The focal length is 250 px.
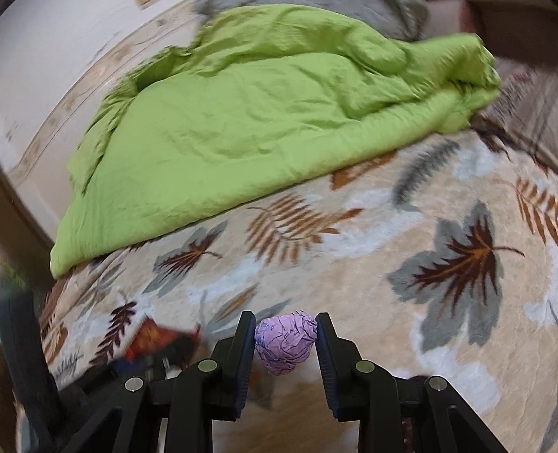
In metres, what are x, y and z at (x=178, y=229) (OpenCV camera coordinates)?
(-0.200, 0.003, 0.465)

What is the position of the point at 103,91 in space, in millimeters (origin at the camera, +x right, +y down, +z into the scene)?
(-629, -513, 623)

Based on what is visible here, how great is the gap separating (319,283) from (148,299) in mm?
255

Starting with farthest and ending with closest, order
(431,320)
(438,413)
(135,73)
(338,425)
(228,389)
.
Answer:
(135,73), (431,320), (338,425), (228,389), (438,413)

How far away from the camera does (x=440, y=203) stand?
251 millimetres

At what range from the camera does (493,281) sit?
0.152 metres

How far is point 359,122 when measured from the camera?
388mm

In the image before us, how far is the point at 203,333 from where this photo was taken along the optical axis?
0.240 meters

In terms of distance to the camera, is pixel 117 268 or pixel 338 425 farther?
pixel 117 268

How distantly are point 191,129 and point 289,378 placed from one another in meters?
0.480

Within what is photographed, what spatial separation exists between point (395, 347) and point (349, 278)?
0.276 ft

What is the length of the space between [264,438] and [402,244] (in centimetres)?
21.9

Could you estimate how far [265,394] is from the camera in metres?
0.165

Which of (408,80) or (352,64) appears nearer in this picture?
(408,80)

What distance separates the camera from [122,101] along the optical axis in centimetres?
50.6

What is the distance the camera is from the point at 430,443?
36 millimetres

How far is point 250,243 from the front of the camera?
1.085ft

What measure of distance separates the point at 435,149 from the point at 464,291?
281 millimetres

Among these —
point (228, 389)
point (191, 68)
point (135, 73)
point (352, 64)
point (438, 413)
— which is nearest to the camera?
point (438, 413)

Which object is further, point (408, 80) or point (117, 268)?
point (117, 268)

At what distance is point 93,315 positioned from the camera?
12.17 inches

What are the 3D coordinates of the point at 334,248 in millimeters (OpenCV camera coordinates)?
(60, 24, 263)

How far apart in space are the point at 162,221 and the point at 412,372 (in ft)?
1.503
